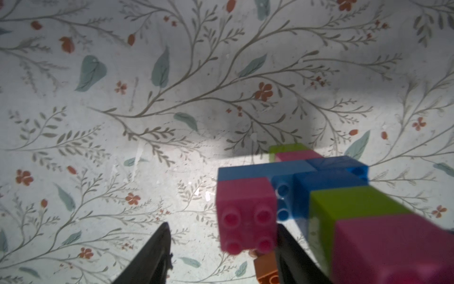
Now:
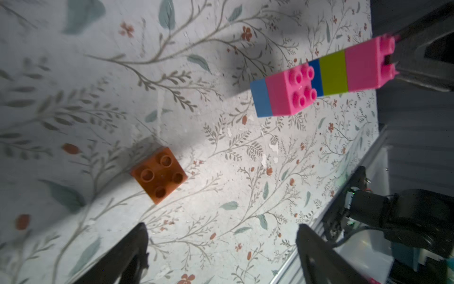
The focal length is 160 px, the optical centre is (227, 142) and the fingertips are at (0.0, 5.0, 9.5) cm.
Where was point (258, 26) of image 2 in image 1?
[287, 82]
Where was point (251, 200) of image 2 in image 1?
[218, 269]
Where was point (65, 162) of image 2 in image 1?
[67, 177]
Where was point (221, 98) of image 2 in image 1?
[205, 160]
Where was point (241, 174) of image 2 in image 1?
[211, 240]
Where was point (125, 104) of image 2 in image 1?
[110, 147]
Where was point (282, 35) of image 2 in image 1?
[336, 94]
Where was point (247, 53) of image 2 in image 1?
[257, 115]
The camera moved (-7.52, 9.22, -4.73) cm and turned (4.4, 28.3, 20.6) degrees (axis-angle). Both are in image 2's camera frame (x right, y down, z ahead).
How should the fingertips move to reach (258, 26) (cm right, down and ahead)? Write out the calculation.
Match in image 1: (287, 82)
Lens distortion: small
With the camera's turn undone = (287, 82) rotated by (-4.4, -28.3, -20.6) degrees = (185, 95)
Parallax in x = 185 - 258 = -73 px
Pixels from centre = 185 - 227 = -42 px
Depth = (focal length * move right - pixels from centre * move ahead) / parallax = (160 * (-7.52) - (-42) * (-4.73)) / (-73) = (-1203.2 - 198.66) / (-73) = -1401.86 / (-73) = 19.2 cm
Right of the camera ~ 3.7 cm
Down from the camera ~ -13.1 cm
Offset = (right, down, depth) - fingertips = (3.7, -13.1, 19.2) - (0.0, 5.0, 9.5) = (3.7, -18.1, 9.7) cm
Would closing now pinch that exact spot? no
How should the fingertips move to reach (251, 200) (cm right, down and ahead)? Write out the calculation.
Match in image 1: (218, 269)
Lens distortion: small
With the camera's turn undone = (218, 269) rotated by (-4.4, -28.3, -20.6) degrees = (187, 312)
Parallax in y = 312 - 200 = 112 px
Pixels from centre = 312 - 142 = 170 px
Depth = (focal length * move down - pixels from centre * move ahead) / parallax = (160 * 9.22 - 170 * (-4.73)) / 112 = (1475.2 - (-804.1)) / 112 = 2279.3 / 112 = 20.4 cm
Right of the camera ~ 3.1 cm
Down from the camera ~ 6.9 cm
Offset = (right, down, depth) - fingertips = (3.1, 6.9, 20.4) - (0.0, 5.0, 9.5) = (3.1, 1.9, 10.9) cm
Would closing now pinch that exact spot? no
